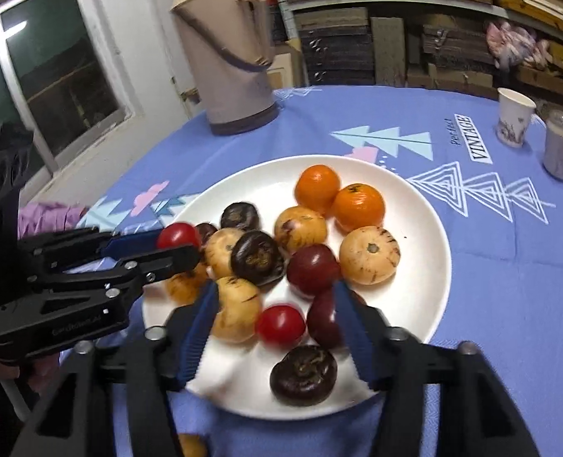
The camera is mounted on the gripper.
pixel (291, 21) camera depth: 1047 mm
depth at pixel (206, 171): 394 mm
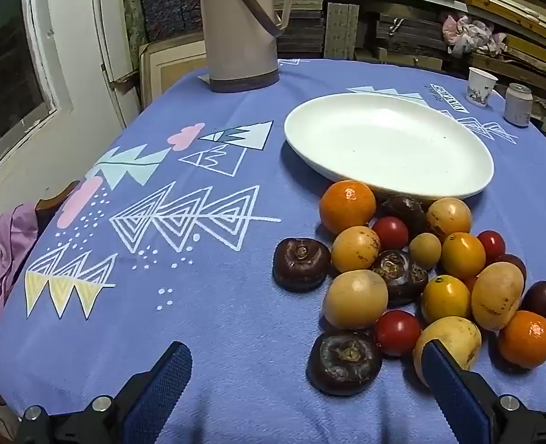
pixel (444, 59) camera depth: 1158 mm
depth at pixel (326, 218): 225 mm
